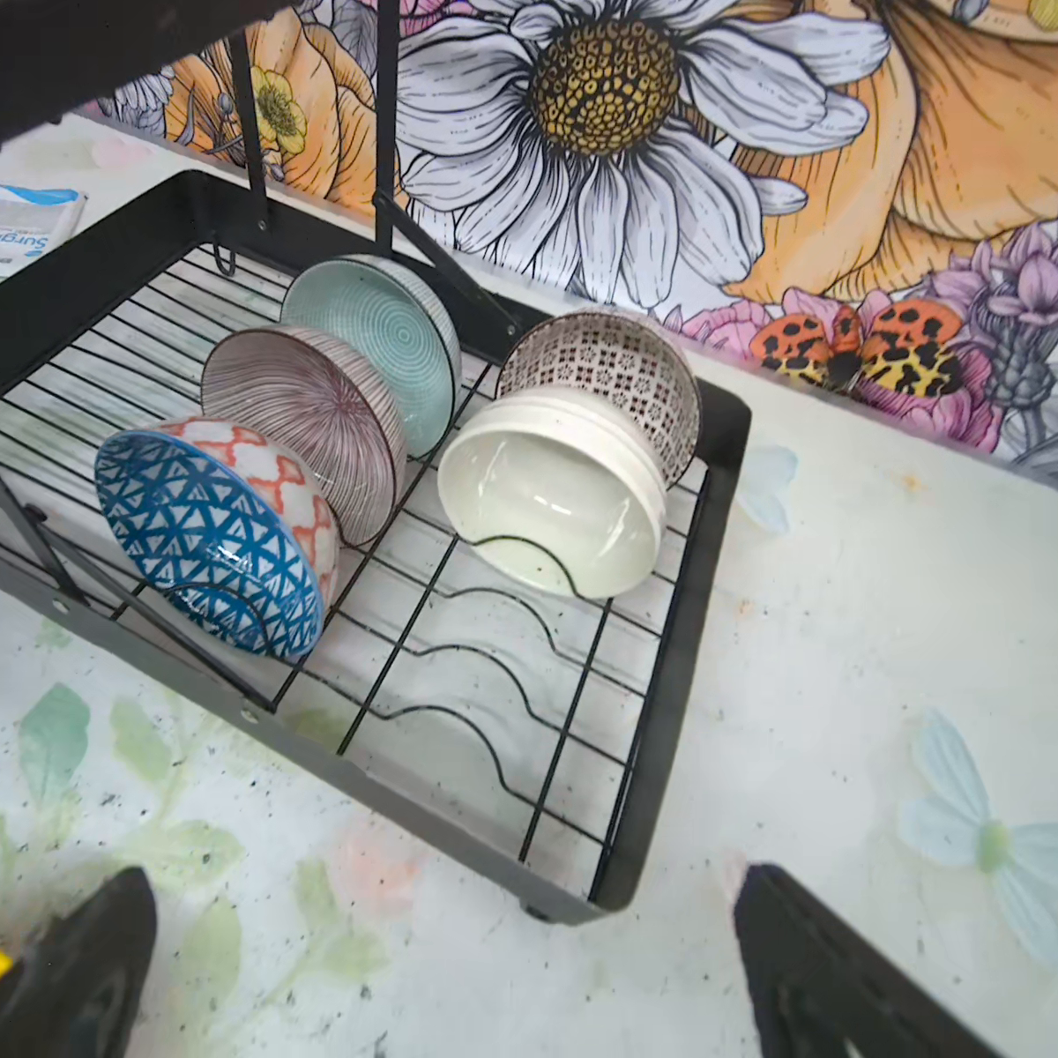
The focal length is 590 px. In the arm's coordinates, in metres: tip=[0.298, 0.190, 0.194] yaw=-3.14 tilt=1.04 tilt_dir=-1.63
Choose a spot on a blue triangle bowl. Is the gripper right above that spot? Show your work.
Blue triangle bowl: pixel (205, 542)
Spot straight below the gripper: (397, 942)
Offset right in the image ~ -0.107 m
Offset up in the image ~ 0.165 m
Image right, in the arm's axes = (cos(yaw), sin(yaw)) = (cos(-3.14), sin(-3.14)) = (-1.000, -0.002)
Image up, in the arm's axes = (-sin(yaw), cos(yaw)) = (0.002, -1.000)
Move = offset right * image right + offset up * image up = -0.107 * (-1.000, -0.002) + 0.165 * (0.002, -1.000) = (0.107, -0.165) m
Target = tip + move = (0.298, 0.190) + (0.107, -0.165) = (0.405, 0.025) m
Distance to move = sqrt(0.107**2 + (-0.165)**2) = 0.197 m
Lined up (within 0.02 m)? 0.197 >= 0.02, so no
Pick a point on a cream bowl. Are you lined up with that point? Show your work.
Cream bowl: pixel (550, 515)
Spot straight below the gripper: (397, 942)
Offset right in the image ~ 0.076 m
Offset up in the image ~ 0.189 m
Image right, in the arm's axes = (cos(yaw), sin(yaw)) = (cos(-3.14), sin(-3.14)) = (-1.000, -0.002)
Image up, in the arm's axes = (-sin(yaw), cos(yaw)) = (0.002, -1.000)
Move = offset right * image right + offset up * image up = 0.076 * (-1.000, -0.002) + 0.189 * (0.002, -1.000) = (-0.076, -0.189) m
Target = tip + move = (0.298, 0.190) + (-0.076, -0.189) = (0.222, 0.001) m
Distance to move = sqrt((-0.076)**2 + (-0.189)**2) = 0.204 m
Lined up (within 0.02 m)? 0.204 >= 0.02, so no
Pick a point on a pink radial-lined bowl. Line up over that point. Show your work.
Pink radial-lined bowl: pixel (305, 411)
Spot straight below the gripper: (397, 942)
Offset right in the image ~ -0.064 m
Offset up in the image ~ 0.241 m
Image right, in the arm's axes = (cos(yaw), sin(yaw)) = (cos(-3.14), sin(-3.14)) = (-1.000, -0.002)
Image up, in the arm's axes = (-sin(yaw), cos(yaw)) = (0.002, -1.000)
Move = offset right * image right + offset up * image up = -0.064 * (-1.000, -0.002) + 0.241 * (0.002, -1.000) = (0.064, -0.241) m
Target = tip + move = (0.298, 0.190) + (0.064, -0.241) = (0.362, -0.051) m
Distance to move = sqrt(0.064**2 + (-0.241)**2) = 0.249 m
Lined up before moving (within 0.02 m)? 0.249 >= 0.02, so no
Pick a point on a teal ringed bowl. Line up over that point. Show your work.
Teal ringed bowl: pixel (387, 338)
Spot straight below the gripper: (397, 942)
Offset right in the image ~ -0.020 m
Offset up in the image ~ 0.283 m
Image right, in the arm's axes = (cos(yaw), sin(yaw)) = (cos(-3.14), sin(-3.14)) = (-1.000, -0.002)
Image up, in the arm's axes = (-sin(yaw), cos(yaw)) = (0.002, -1.000)
Move = offset right * image right + offset up * image up = -0.020 * (-1.000, -0.002) + 0.283 * (0.002, -1.000) = (0.021, -0.283) m
Target = tip + move = (0.298, 0.190) + (0.021, -0.283) = (0.319, -0.093) m
Distance to move = sqrt(0.021**2 + (-0.283)**2) = 0.284 m
Lined up before moving (within 0.02 m)? 0.284 >= 0.02, so no
